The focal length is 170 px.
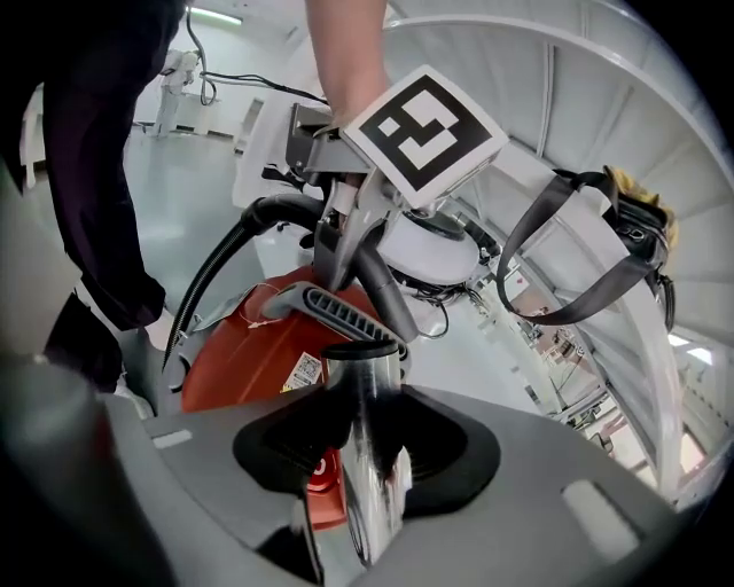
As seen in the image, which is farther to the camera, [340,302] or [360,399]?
[340,302]

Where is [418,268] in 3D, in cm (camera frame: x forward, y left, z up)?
(33.9, -10.2, 5.6)

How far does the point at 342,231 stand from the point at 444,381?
0.368 meters

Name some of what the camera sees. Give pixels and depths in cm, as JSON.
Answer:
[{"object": "wand", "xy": [367, 419], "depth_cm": 7.5}]

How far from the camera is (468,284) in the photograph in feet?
1.521

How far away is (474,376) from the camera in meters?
0.415

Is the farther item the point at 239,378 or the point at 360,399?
the point at 239,378

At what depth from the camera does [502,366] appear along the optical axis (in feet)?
1.901

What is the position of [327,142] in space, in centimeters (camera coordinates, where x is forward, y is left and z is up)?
(8.7, 2.5, 9.8)

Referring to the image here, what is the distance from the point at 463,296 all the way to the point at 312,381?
0.478 meters

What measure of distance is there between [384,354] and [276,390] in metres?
0.088

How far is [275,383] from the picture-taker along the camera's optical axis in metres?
0.110

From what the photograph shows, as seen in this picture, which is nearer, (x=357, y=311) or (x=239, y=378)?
(x=239, y=378)

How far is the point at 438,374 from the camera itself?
13.52 inches

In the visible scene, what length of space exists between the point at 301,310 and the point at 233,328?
67 mm

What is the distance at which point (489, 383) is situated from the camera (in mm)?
435

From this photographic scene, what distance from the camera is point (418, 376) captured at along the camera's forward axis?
0.307 metres

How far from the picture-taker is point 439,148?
0.067m
